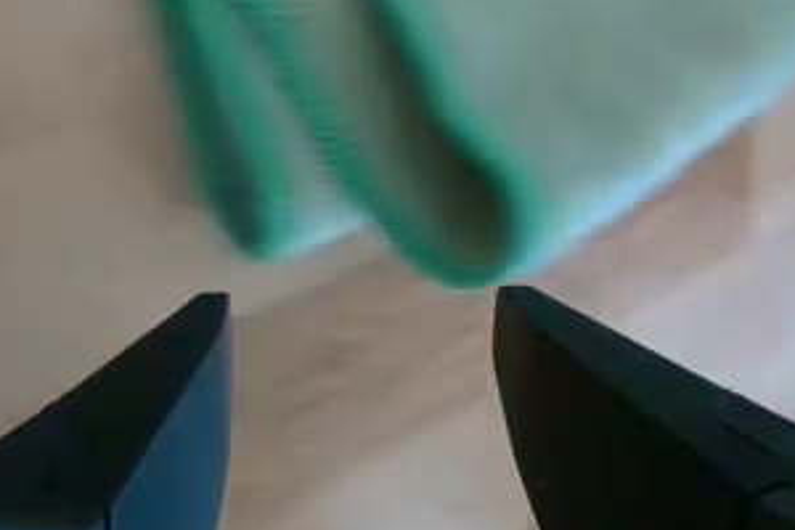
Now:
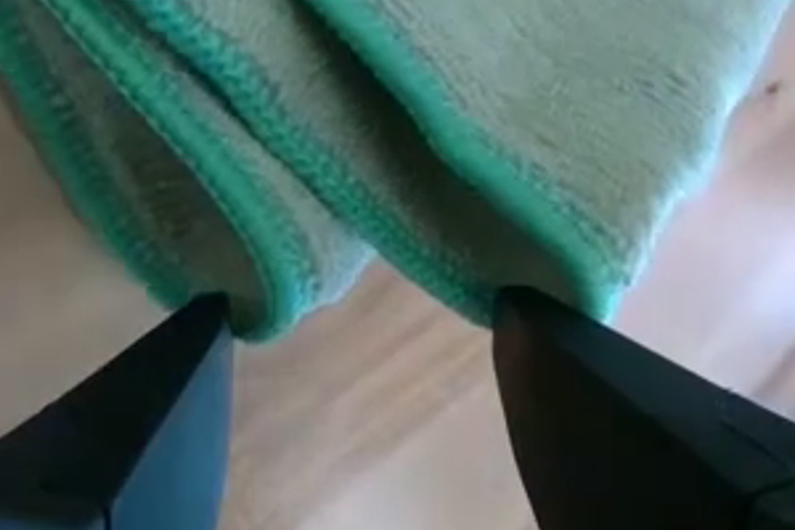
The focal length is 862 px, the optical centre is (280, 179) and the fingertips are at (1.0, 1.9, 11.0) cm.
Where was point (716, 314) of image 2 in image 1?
[772, 347]
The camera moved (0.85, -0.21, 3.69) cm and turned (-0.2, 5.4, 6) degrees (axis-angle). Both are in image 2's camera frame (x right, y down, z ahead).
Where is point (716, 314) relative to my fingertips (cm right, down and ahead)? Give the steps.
Match in image 1: (772, 347)
Lens distortion: small
Corrected for the turn = (772, 347) rotated by (0.2, -5.4, -6) degrees = (683, 290)
Disparity in x = 683 - 716 = -33 px
Pixels from centre = 683 - 280 = 403 px
Depth = (focal length * move right - pixels from centre * move ahead) / disparity = (862 * 0.85 - 403 * 3.69) / (-33) = (732.7 - 1487.07) / (-33) = -754.37 / (-33) = 22.9 cm
Right of the camera = (x - centre x) * depth / focal length = (716 - 280) * 22.9 / 862 = 11.6 cm
Down from the camera = (y - centre y) * depth / focal length = (314 - 179) * 22.9 / 862 = 3.6 cm
From the fingertips = (right, down, depth) - fingertips = (11.6, 3.6, 22.9) - (1.0, 1.9, 11.0) = (10.6, 1.7, 11.9) cm
If I closed now, would that point be between the fingertips? no
